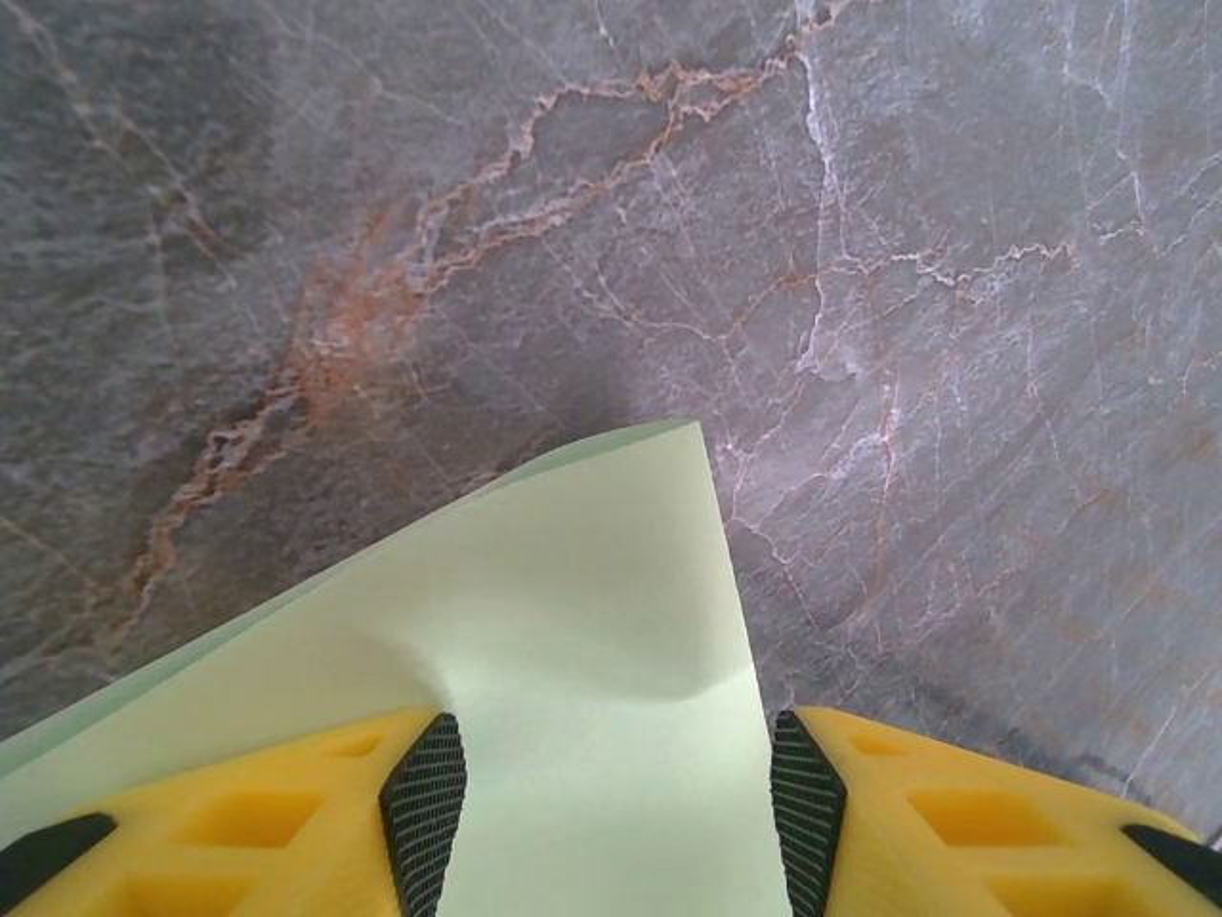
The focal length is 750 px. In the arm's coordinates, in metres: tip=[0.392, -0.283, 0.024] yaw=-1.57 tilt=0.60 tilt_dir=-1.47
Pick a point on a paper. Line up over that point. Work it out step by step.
Paper: at (558, 610)
Going straight down, the gripper lands at: (574, 699)
Gap right in the image ~ -0.001 m
Gap up in the image ~ 0.015 m
Image right, in the arm's axes = (cos(yaw), sin(yaw)) = (cos(-1.57), sin(-1.57)) = (0.001, -1.000)
Image up, in the arm's axes = (-sin(yaw), cos(yaw)) = (1.000, 0.001)
Move = gap right * image right + gap up * image up = -0.001 * (0.001, -1.000) + 0.015 * (1.000, 0.001) = (0.015, 0.001) m
Target = tip + move = (0.392, -0.283) + (0.015, 0.001) = (0.407, -0.282) m
Distance to move = sqrt(0.015**2 + 0.001**2) = 0.015 m
Already lined up (within 0.02 m)? 0.015 < 0.02, so yes
